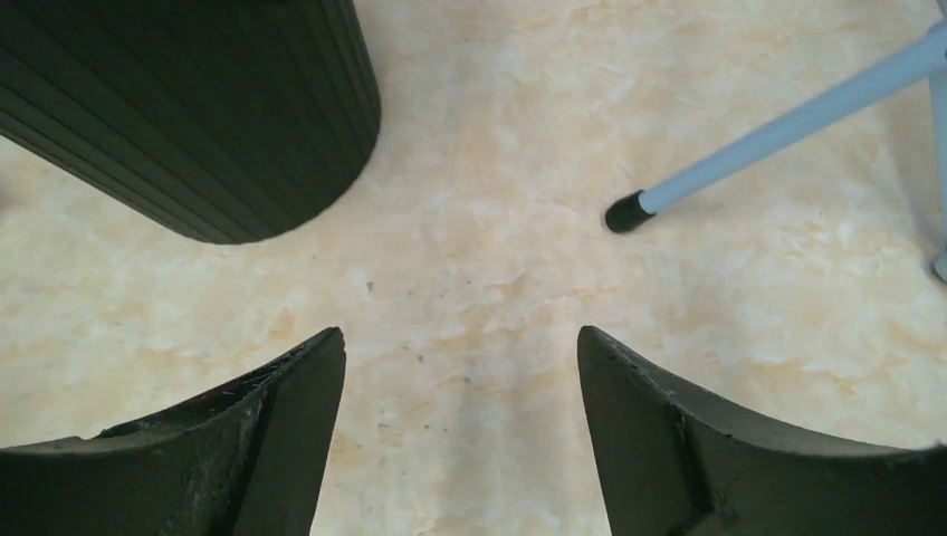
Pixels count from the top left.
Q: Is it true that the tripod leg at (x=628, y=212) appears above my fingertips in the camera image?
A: Yes.
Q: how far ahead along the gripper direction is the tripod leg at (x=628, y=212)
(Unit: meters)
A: 0.119 m more.
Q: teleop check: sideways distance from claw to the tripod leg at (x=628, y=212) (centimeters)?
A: That's 9.1 cm to the right.
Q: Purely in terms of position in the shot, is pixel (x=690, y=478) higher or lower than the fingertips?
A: In the shot, pixel (x=690, y=478) appears lower than the fingertips.
